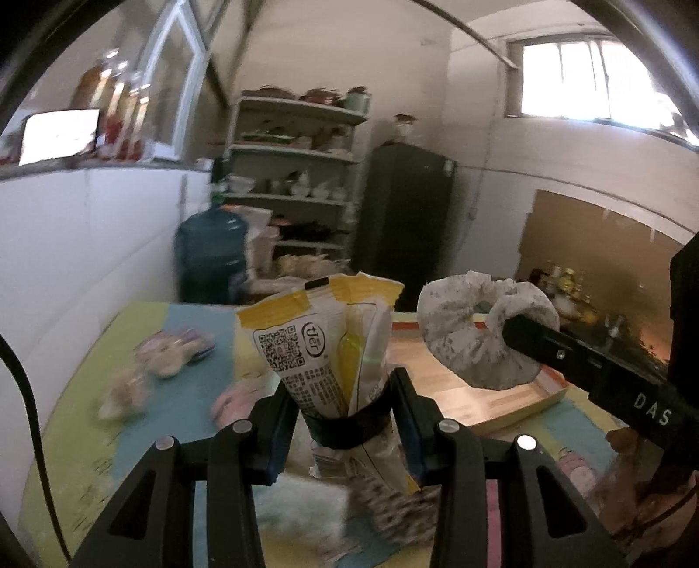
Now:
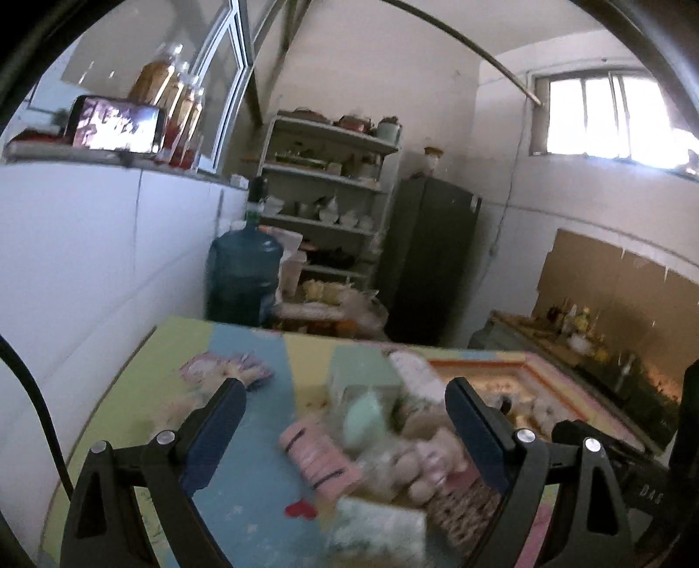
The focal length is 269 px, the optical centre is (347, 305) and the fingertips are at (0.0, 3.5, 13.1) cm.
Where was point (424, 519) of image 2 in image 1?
[346, 496]
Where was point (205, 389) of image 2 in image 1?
[150, 366]
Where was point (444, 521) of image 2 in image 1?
[372, 500]
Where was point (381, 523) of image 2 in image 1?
[292, 497]
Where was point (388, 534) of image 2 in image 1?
[299, 510]
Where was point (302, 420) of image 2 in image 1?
[236, 390]
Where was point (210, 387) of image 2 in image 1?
[153, 363]
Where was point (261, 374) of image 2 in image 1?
[201, 347]
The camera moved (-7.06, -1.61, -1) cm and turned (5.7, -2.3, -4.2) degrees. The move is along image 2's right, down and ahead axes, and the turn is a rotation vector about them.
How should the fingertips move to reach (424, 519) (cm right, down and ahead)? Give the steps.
Match in image 1: (346, 496)
Lens distortion: too large to triangulate
Estimated depth ≈ 16.5 cm
Right of the camera ≈ 6.5 cm
Down from the camera ≈ 18.0 cm
From the fingertips = (right, down, depth) − fingertips = (6.5, 18.0, 16.5) − (0.0, 3.5, 13.1) = (6.5, 14.5, 3.4) cm
Between the fingers? no
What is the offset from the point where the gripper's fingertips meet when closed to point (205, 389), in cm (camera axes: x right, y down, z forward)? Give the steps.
Match in image 1: (150, 366)
Lens distortion: too large to triangulate
Estimated depth ≈ 27.1 cm
Right of the camera ≈ -16.4 cm
Down from the camera ≈ 9.8 cm
From the fingertips = (right, down, depth) − fingertips = (-16.4, 9.8, 27.1) − (0.0, 3.5, 13.1) = (-16.4, 6.3, 14.0) cm
Between the fingers? no
